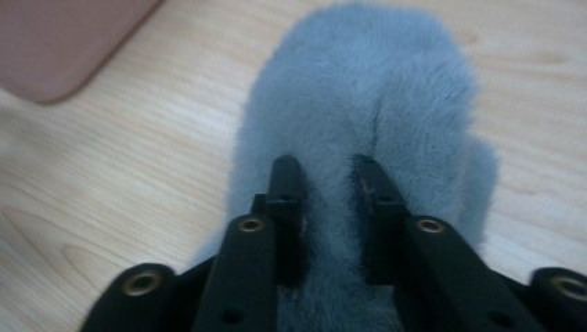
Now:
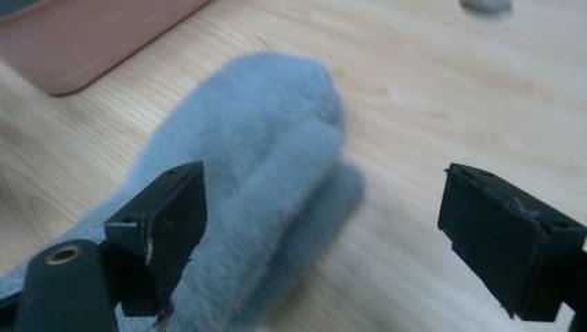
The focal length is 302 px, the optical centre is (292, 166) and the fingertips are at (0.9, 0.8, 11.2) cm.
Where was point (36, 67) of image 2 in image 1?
[14, 69]
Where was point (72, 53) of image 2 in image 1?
[58, 43]
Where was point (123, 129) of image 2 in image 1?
[154, 135]
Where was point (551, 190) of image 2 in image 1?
out of view
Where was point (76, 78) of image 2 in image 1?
[70, 75]
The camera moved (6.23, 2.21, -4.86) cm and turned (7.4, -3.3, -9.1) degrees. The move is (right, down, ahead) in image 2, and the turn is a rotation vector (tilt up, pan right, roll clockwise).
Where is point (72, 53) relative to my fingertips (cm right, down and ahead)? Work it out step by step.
In image 1: (58, 43)
Lens distortion: small
Corrected for the turn = (58, 43) rotated by (-7.4, 3.3, 9.1) degrees = (112, 59)
Parallax in x = 112 - 72 = 40 px
Pixels from centre = 112 - 292 = -180 px
Depth = (focal length * move right - pixels from centre * move ahead) / parallax = (302 * 6.23 - (-180) * (-4.86)) / 40 = (1881.46 - 874.8) / 40 = 1006.66 / 40 = 25.2 cm
Right of the camera ≈ -18.5 cm
Down from the camera ≈ -9.6 cm
Offset = (right, down, depth) - fingertips = (-18.5, -9.6, 25.2) - (0.9, 0.8, 11.2) = (-19.4, -10.4, 14.0) cm
Between the fingers? no
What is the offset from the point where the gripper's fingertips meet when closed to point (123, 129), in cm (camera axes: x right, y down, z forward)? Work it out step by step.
In image 1: (154, 135)
Lens distortion: small
Corrected for the turn = (154, 135) rotated by (-7.4, 3.3, 9.1) degrees = (179, 155)
Parallax in x = 179 - 123 = 56 px
Pixels from centre = 179 - 292 = -113 px
Depth = (focal length * move right - pixels from centre * move ahead) / parallax = (302 * 6.23 - (-113) * (-4.86)) / 56 = (1881.46 - 549.18) / 56 = 1332.28 / 56 = 23.8 cm
Right of the camera = (x - centre x) * depth / focal length = (123 - 292) * 23.8 / 302 = -13.3 cm
Down from the camera = (y - centre y) * depth / focal length = (129 - 166) * 23.8 / 302 = -2.9 cm
Offset = (right, down, depth) - fingertips = (-13.3, -2.9, 23.8) - (0.9, 0.8, 11.2) = (-14.2, -3.7, 12.6) cm
Between the fingers? no
